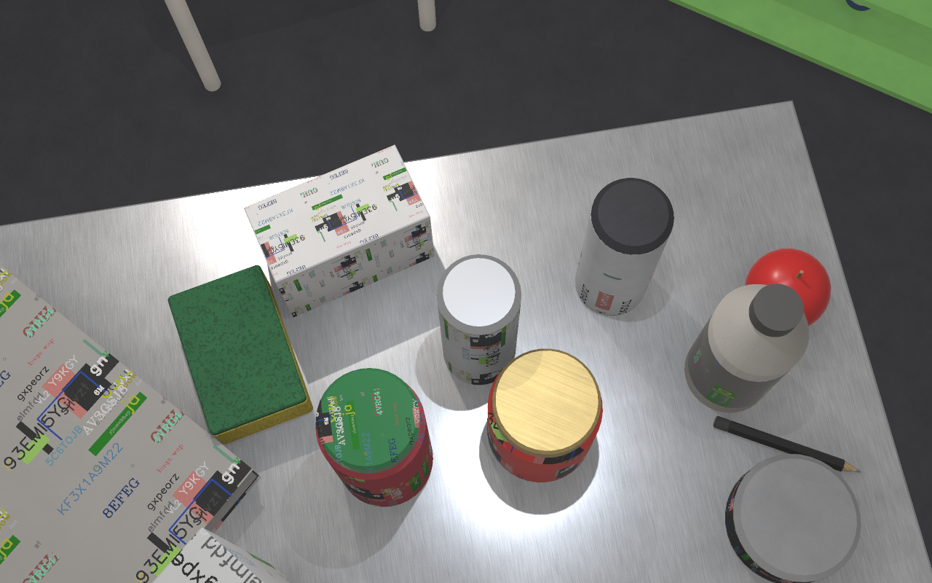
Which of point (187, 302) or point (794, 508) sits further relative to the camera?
point (187, 302)

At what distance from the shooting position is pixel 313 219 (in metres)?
0.770

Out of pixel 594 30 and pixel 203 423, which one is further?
pixel 594 30

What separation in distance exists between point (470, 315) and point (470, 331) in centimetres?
1.0

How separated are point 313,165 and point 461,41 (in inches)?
13.24

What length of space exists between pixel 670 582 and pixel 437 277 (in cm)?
27.5

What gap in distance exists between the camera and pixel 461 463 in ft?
2.602

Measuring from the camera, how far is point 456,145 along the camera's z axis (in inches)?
72.48

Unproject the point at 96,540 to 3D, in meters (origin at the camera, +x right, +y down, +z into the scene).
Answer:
(-0.248, 0.167, 0.750)

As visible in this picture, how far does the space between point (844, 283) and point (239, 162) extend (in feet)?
3.988

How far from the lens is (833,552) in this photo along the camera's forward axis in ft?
2.412

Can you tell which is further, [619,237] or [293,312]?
[293,312]

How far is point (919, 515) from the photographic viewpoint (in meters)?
1.635

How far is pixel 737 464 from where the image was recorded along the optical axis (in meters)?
0.790

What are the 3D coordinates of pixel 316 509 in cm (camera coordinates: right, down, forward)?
(-10.5, 15.3, 78.4)

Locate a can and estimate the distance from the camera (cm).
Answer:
(793, 519), 74.3 cm

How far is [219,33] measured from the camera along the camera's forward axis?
1.916 meters

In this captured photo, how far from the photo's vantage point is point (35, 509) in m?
0.757
